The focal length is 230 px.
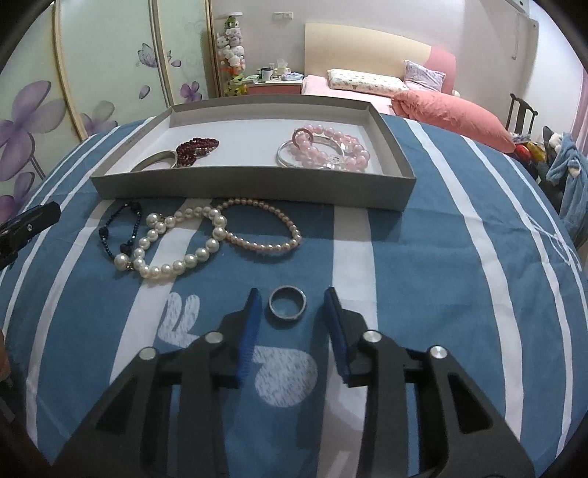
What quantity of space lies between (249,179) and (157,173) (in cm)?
8.4

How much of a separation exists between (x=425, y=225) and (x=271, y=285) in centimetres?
13.6

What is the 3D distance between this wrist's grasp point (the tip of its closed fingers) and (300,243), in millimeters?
43

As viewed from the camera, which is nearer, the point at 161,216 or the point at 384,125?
the point at 161,216

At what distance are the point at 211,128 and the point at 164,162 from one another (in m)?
0.10

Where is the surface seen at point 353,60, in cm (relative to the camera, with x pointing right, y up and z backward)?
(54.3, 161.5, -150.5)

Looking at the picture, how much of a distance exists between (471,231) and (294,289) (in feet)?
0.57

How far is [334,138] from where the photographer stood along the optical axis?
23.9 cm

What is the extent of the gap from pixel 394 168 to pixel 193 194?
18.6cm

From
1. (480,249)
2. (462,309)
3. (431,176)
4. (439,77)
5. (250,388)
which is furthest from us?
(439,77)

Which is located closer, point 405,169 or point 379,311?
point 379,311

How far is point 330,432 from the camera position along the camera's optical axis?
0.267 feet

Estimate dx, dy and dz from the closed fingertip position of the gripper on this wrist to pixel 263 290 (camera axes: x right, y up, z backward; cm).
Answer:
(-1.9, 0.6, -0.5)

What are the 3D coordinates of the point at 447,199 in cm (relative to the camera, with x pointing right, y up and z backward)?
(15.8, 4.2, -19.1)

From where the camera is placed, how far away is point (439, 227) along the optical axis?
0.546 ft

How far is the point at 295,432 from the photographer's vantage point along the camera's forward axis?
82mm

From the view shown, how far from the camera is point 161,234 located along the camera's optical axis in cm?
16.3

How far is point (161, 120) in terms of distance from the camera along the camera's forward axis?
283 mm

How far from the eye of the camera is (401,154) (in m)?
0.18

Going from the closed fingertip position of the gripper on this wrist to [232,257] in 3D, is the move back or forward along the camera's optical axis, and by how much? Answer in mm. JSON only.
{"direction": "forward", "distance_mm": 20}

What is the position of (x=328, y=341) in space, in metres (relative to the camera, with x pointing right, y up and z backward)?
(0.020, -0.056, -0.114)

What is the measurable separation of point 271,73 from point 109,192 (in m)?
2.01

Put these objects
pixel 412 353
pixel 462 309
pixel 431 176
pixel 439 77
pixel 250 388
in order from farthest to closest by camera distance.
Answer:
1. pixel 439 77
2. pixel 431 176
3. pixel 462 309
4. pixel 250 388
5. pixel 412 353

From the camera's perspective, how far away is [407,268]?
0.14m

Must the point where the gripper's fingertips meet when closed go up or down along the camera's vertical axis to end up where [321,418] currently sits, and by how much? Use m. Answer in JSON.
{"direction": "down", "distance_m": 0.053}

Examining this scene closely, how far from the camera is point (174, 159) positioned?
23.1cm

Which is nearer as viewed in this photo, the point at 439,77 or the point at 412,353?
the point at 412,353
